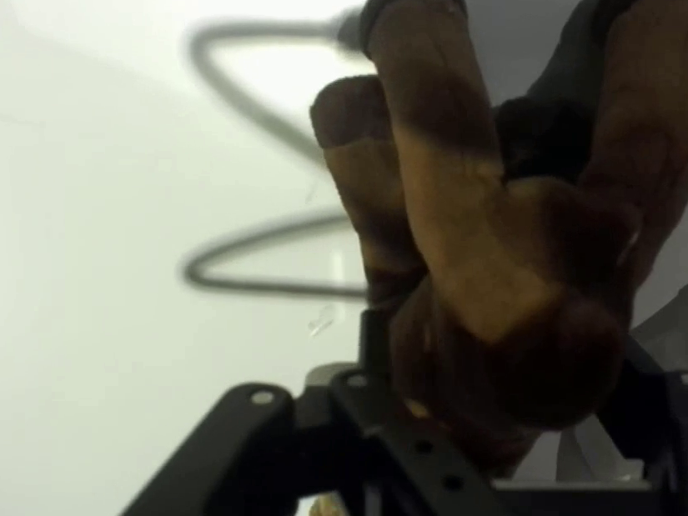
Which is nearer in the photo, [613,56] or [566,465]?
[613,56]

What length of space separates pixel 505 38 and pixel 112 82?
0.13m

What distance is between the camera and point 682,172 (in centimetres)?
13.6

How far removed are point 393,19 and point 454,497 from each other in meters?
0.12

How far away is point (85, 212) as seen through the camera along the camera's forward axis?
0.23 metres

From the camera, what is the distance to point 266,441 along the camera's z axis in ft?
0.35

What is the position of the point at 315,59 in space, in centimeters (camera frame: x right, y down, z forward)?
(-0.9, -6.4, 19.9)

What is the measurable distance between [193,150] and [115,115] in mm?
29

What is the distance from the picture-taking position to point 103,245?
23.7 centimetres

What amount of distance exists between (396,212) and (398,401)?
0.07 meters

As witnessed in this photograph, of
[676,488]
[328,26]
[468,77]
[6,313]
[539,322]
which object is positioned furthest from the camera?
[6,313]

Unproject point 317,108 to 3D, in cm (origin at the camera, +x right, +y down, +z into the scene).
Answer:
(-0.8, -4.5, 18.7)

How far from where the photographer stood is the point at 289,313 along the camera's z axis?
0.775ft

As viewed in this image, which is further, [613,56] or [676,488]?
[613,56]

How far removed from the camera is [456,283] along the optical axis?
0.453 feet

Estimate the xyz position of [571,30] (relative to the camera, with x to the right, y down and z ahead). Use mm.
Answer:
(69, -69, 183)

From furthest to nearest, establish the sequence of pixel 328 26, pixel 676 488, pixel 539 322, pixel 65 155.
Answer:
pixel 65 155 → pixel 328 26 → pixel 539 322 → pixel 676 488

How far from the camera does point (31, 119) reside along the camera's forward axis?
22.2 cm

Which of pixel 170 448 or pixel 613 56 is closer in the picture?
pixel 613 56

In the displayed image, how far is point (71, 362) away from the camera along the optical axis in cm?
26.0

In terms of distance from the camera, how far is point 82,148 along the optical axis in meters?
0.22

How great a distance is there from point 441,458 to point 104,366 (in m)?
0.20

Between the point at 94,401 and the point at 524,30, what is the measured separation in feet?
0.73
